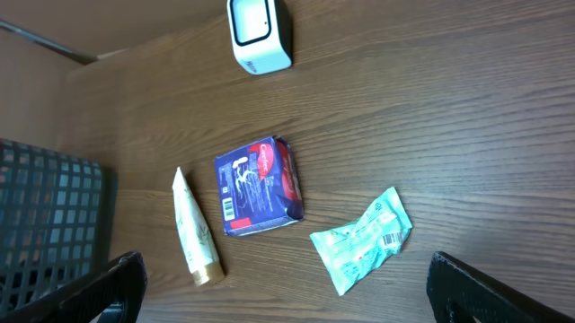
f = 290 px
Query: To centre the white tube, which direction would be productive to pan, left or right?
A. right
B. left
Result: B.
Query: If the arm on the image's left takes whichever of the two is further left, which does it take, the green packet @ (356,246) or the white tube?
A. the green packet
B. the white tube
Result: B.
Query: From the viewpoint of someone looking back toward the camera, is the purple pack right of the green packet @ (356,246)?
A. no
B. yes
Result: B.
